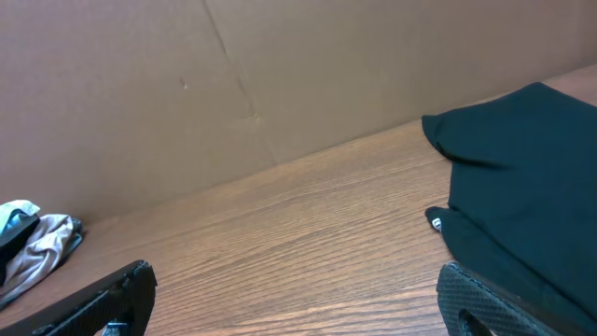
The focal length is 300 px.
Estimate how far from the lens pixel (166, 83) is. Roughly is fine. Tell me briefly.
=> The depth is 56 centimeters.
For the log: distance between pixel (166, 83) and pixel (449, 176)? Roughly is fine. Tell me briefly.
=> Around 51 centimeters.
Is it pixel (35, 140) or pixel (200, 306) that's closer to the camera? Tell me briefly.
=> Closer: pixel (200, 306)
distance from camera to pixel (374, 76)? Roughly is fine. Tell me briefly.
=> It's about 56 centimeters away.
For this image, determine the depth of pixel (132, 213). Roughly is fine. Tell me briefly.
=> Estimated at 72 centimeters.
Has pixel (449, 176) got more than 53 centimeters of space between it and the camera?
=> no
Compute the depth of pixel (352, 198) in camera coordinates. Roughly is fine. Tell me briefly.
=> Looks like 45 centimeters.
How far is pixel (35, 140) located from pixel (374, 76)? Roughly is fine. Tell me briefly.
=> It's about 70 centimeters.
